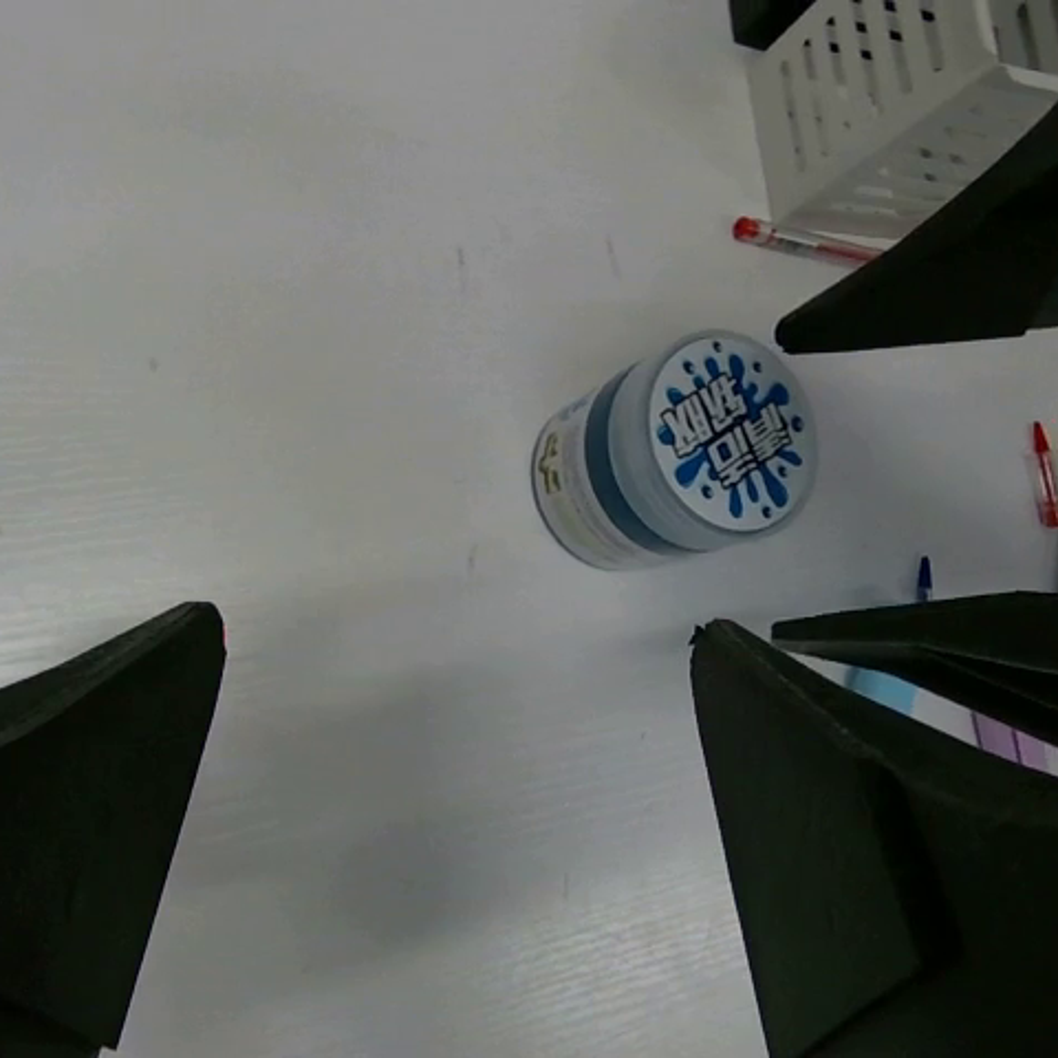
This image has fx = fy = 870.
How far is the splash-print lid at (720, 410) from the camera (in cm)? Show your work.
Actual span ≈ 5.9 cm
Endpoints: (686, 341), (777, 523)
Apparent span = √((777 - 686)² + (523 - 341)²) = 203 px
Distance from the camera = focal length × actual span / apparent span = 870 × 5.9 / 203 = 25.3 cm
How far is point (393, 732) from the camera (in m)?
0.269
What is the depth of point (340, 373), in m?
0.281
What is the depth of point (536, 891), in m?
0.278
